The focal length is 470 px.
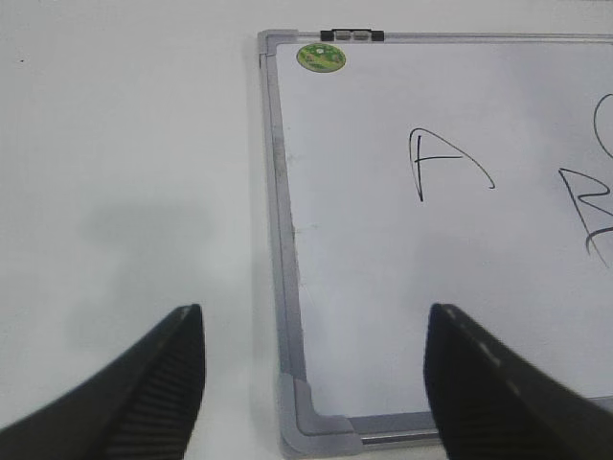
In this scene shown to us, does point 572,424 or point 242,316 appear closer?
point 572,424

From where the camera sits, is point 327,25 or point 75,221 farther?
point 327,25

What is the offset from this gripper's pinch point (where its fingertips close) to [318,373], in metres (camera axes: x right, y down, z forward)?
(0.005, 0.069, 0.180)

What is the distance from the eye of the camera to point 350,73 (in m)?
0.495

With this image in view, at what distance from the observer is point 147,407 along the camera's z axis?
8.3 centimetres

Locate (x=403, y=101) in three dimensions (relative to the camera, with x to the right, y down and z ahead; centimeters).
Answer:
(9.7, -11.4, 47.3)

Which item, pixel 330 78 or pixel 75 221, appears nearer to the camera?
pixel 75 221

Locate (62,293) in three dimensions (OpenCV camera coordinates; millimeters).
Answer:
(-167, 54, 325)

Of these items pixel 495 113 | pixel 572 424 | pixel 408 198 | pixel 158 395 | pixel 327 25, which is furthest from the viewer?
pixel 327 25

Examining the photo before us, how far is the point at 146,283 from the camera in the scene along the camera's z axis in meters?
0.334

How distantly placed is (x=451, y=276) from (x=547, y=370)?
85mm

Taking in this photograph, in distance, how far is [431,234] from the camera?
1.228ft

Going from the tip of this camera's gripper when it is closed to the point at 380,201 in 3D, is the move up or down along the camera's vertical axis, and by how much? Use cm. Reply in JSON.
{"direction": "up", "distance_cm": 4.2}

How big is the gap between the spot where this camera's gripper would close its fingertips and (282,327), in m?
0.203

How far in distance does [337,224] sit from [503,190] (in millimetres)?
151

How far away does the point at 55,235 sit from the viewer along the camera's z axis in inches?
13.90

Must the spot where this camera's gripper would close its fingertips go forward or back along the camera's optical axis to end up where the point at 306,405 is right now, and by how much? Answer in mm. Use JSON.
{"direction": "forward", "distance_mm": 165}

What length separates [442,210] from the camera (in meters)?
0.390

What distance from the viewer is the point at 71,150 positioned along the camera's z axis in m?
0.406

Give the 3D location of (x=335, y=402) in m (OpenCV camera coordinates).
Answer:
(0.018, 0.116, 0.290)

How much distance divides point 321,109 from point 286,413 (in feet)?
0.926

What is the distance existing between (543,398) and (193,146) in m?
0.379

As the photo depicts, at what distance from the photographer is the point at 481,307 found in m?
0.337

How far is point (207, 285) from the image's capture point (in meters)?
0.335

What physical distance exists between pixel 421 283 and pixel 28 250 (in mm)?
287

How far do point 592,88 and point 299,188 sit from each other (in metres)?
0.347

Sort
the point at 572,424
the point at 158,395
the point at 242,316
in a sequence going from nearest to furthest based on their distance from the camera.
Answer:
the point at 572,424 → the point at 158,395 → the point at 242,316
